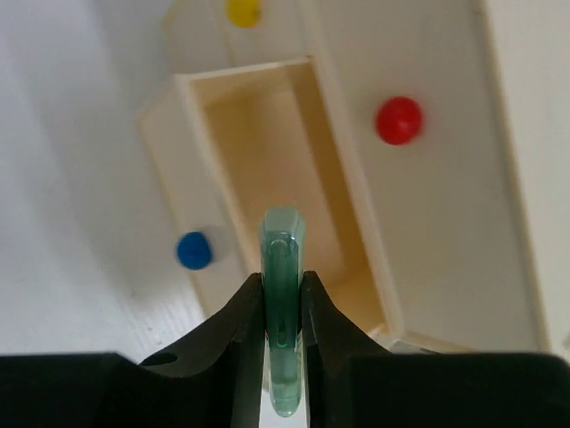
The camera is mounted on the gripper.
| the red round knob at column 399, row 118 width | 0.018 meters. |
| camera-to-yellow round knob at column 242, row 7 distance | 0.202 meters. |
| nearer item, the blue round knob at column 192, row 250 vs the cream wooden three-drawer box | The cream wooden three-drawer box. |
